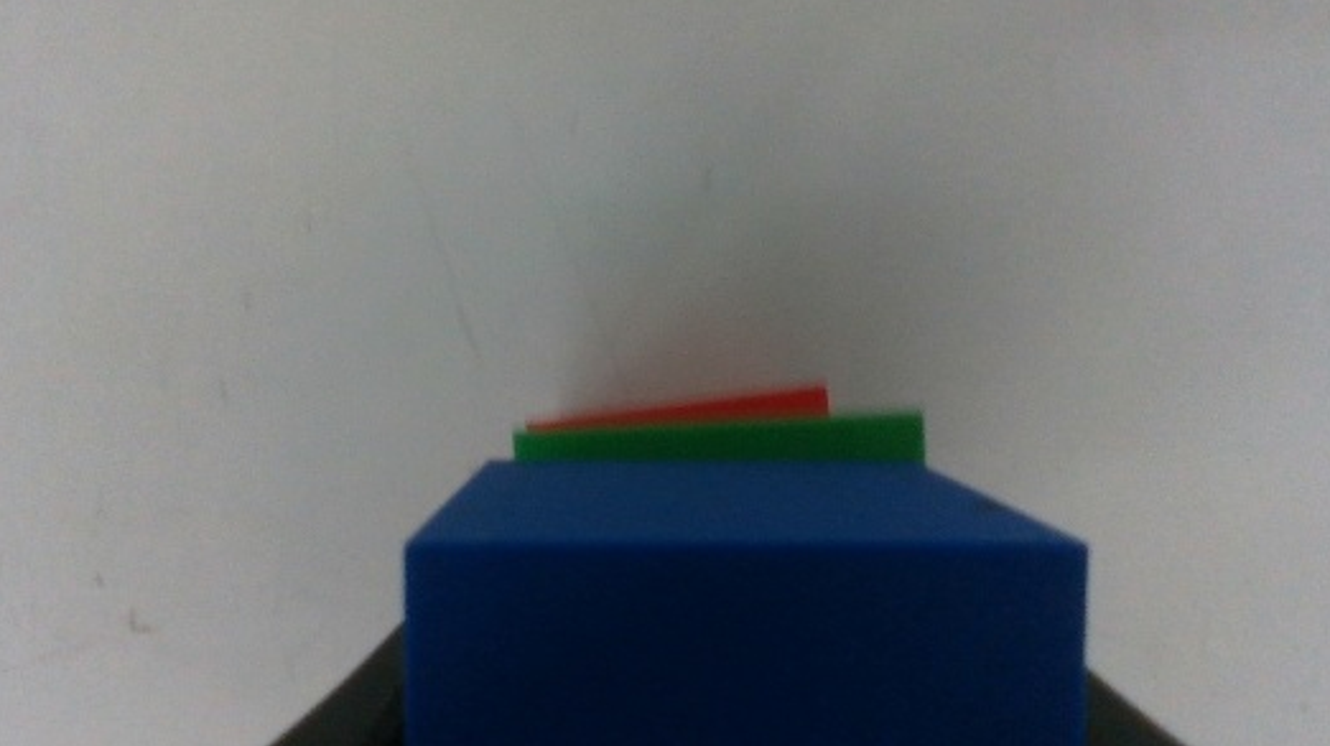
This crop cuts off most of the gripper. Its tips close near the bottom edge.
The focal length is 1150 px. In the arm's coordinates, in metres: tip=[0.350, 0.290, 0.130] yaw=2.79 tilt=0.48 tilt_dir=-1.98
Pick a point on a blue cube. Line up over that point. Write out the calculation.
Blue cube: at (742, 665)
Spot straight below the gripper: (701, 726)
Offset right in the picture: about 0.002 m
Offset up in the picture: about 0.008 m
Picture right, in the arm's axes = (cos(yaw), sin(yaw)) = (cos(2.79), sin(2.79)) = (-0.939, 0.344)
Picture up, in the arm's axes = (-sin(yaw), cos(yaw)) = (-0.344, -0.939)
Move = offset right * picture right + offset up * picture up = 0.002 * (-0.939, 0.344) + 0.008 * (-0.344, -0.939) = (-0.005, -0.007) m
New position = tip + move = (0.350, 0.290) + (-0.005, -0.007) = (0.345, 0.283) m
Distance to move = sqrt((-0.005)^2 + (-0.007)^2) = 0.009 m
Lined up before the move (within 0.02 m)? 0.009 < 0.02, so yes
